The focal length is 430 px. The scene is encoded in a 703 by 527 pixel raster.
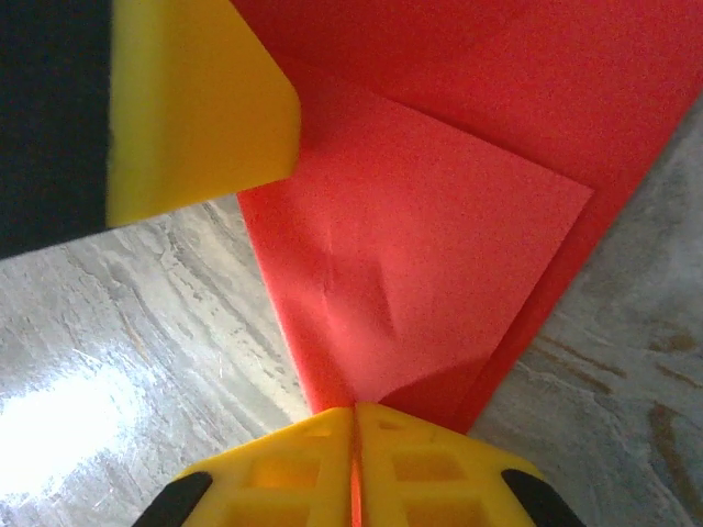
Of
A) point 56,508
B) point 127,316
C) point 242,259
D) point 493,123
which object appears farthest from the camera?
point 56,508

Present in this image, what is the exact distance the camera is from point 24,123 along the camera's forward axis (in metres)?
0.042

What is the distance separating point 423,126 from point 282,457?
0.199 ft

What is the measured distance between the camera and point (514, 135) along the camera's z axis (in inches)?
2.66

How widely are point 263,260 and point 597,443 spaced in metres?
0.073

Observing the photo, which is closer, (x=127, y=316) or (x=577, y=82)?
(x=577, y=82)

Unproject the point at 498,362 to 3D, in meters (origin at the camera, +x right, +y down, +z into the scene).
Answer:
(0.026, 0.018, 0.076)

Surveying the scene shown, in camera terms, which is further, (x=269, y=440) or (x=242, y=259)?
(x=242, y=259)

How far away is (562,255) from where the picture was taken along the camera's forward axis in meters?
0.068

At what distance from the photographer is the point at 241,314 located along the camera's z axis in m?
0.106

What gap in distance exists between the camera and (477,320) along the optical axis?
75mm

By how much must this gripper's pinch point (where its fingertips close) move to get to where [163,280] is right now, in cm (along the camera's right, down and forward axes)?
(-5.3, -3.1, 2.4)

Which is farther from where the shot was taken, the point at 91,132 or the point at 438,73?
the point at 438,73

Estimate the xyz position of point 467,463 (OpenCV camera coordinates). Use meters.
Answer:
(0.018, 0.031, 0.066)

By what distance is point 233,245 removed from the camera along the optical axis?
102 mm

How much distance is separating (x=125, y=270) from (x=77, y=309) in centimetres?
3.4

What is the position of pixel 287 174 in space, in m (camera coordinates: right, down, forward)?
(-0.012, -0.017, 0.081)

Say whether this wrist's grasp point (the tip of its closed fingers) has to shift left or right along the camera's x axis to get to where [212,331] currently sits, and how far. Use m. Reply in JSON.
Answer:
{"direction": "left", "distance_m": 0.038}

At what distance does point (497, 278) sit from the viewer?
0.072 metres

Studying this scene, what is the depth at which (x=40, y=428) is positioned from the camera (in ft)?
0.578

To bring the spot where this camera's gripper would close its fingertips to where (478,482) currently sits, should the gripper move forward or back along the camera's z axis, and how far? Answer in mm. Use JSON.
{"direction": "back", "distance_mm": 33}

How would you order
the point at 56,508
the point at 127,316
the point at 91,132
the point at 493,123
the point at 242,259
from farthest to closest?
the point at 56,508 > the point at 127,316 > the point at 242,259 > the point at 493,123 > the point at 91,132

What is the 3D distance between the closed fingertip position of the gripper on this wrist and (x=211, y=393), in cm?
4.7

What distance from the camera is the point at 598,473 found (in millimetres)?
72

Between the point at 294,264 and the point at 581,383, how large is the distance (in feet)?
0.191

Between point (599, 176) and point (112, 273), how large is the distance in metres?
0.128
